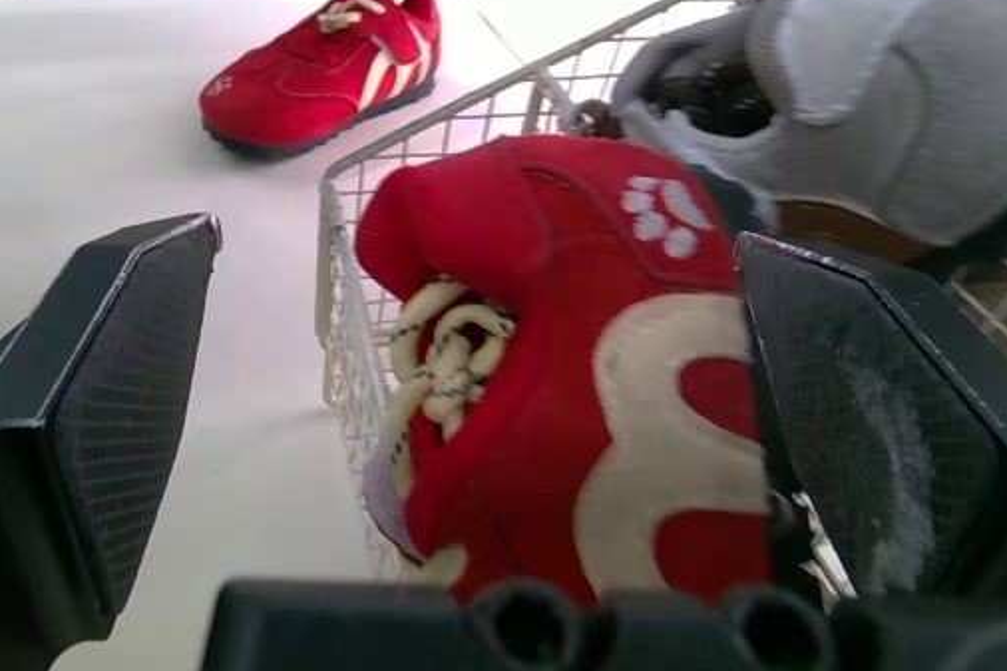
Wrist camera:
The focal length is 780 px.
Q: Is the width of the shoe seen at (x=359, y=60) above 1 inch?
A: Yes.
